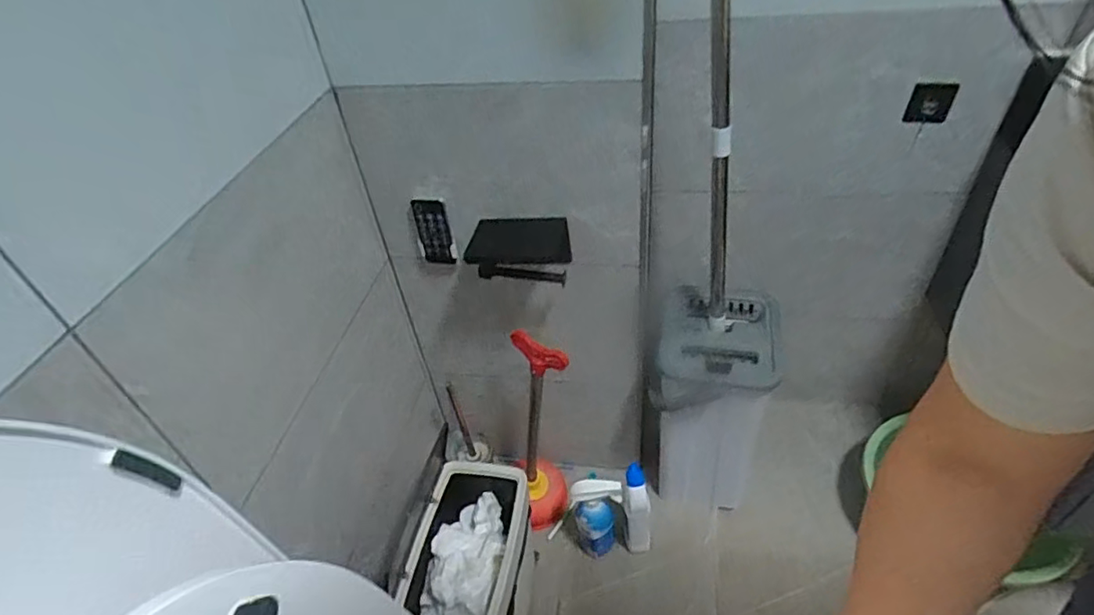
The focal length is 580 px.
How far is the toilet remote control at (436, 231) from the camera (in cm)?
87.2
